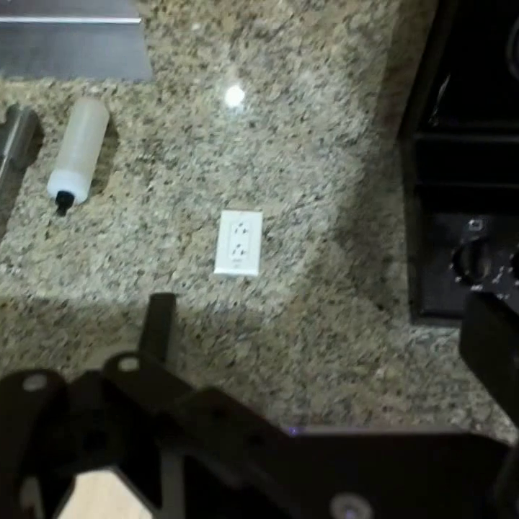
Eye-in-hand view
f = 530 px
If you pan a magnifier downward starting at the photo's top edge, which of the curved metal faucet or the white wall outlet does it pass over first? the curved metal faucet
Suppose a hand passes sideways just in front of the lens, blocking the curved metal faucet earlier than the white wall outlet. From which side, left or right, did it enter? left
If the white wall outlet were moved halfway toward the curved metal faucet, would it then be left of the curved metal faucet in the camera's view? no
